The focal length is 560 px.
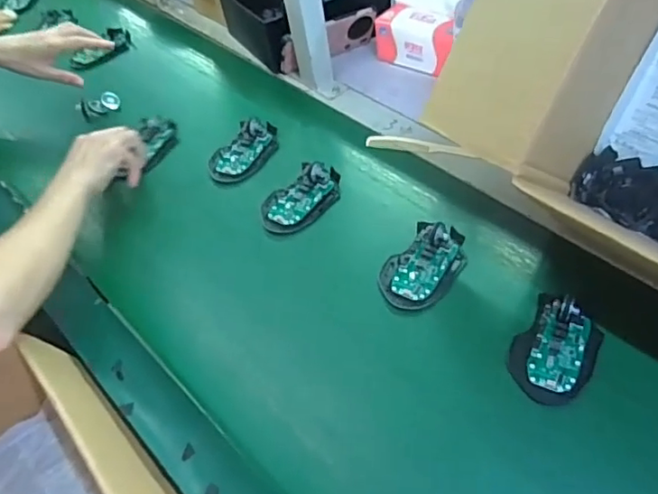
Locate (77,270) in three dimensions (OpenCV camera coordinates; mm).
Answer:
(-289, 27, 679)

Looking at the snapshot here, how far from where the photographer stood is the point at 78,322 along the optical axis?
2.009ft

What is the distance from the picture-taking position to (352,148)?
756 mm

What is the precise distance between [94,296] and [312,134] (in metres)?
0.35

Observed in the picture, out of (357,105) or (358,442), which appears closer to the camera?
(358,442)

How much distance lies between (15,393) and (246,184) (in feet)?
1.12

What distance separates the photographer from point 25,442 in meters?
0.63

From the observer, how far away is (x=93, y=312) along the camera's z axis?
62.4 centimetres

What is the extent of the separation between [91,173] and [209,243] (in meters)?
0.15

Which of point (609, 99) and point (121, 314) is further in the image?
point (121, 314)

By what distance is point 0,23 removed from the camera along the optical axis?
1.11 meters

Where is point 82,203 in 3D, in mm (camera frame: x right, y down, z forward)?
(-268, -47, 644)

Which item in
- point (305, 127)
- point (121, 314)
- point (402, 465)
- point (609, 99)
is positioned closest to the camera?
point (402, 465)

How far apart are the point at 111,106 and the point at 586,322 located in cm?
73.5

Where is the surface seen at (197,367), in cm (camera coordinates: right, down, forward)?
(-12.9, 12.0, 56.9)

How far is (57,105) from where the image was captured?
946 millimetres

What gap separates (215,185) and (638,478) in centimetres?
57.9

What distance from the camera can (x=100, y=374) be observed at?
0.57 m

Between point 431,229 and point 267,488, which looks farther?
point 431,229

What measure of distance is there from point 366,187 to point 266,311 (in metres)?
0.20

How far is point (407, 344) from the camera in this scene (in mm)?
550

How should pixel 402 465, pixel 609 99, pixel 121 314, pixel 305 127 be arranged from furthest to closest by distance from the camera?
pixel 305 127 → pixel 121 314 → pixel 609 99 → pixel 402 465

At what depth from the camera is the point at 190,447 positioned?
1.679ft
